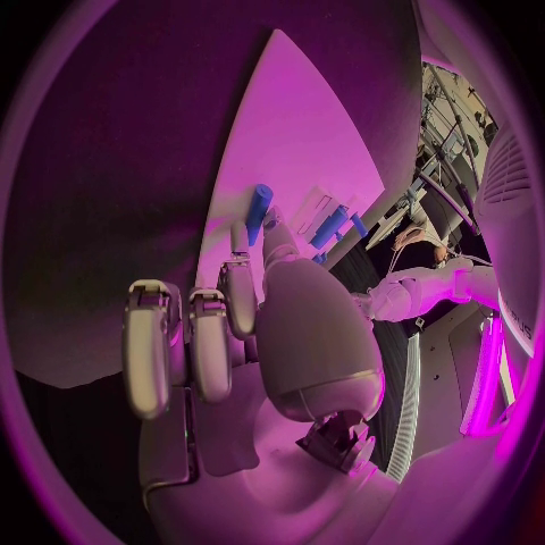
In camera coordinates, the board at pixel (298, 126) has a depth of 89 mm.
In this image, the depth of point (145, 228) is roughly 85 mm.
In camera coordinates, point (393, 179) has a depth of 279 mm.
